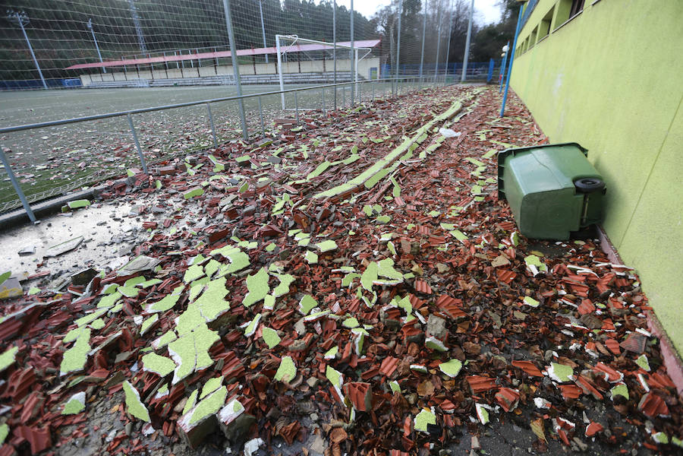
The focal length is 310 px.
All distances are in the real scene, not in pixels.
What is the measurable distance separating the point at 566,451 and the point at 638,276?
5.36ft

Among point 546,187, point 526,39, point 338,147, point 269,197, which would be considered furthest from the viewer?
point 526,39

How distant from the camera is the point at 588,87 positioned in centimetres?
435

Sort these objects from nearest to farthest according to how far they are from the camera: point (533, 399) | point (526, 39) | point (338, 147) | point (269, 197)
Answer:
point (533, 399) < point (269, 197) < point (338, 147) < point (526, 39)

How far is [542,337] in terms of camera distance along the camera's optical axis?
7.12ft

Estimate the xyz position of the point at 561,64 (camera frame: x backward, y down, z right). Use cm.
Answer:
(-655, -351, 474)

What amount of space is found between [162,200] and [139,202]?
32cm

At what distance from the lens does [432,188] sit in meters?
4.71

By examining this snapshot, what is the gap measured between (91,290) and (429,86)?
86.5 ft

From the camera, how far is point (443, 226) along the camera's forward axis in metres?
3.61

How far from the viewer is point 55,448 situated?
5.37 ft

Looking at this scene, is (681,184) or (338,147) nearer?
(681,184)

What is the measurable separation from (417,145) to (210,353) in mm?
6140

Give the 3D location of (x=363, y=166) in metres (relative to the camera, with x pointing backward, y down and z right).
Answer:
(-5.59, -1.12, 0.40)

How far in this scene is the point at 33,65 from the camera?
2811 centimetres

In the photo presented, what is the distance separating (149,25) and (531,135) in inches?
810

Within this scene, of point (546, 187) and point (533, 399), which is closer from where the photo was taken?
point (533, 399)

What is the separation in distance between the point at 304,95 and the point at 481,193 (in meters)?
14.7

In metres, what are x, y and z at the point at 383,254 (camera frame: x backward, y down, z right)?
(-3.07, 0.26, 0.42)

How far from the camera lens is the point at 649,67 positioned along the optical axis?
8.84 feet

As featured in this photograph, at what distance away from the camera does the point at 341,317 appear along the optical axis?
2.36 meters

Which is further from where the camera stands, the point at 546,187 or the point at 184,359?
the point at 546,187

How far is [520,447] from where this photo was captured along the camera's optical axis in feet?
5.22
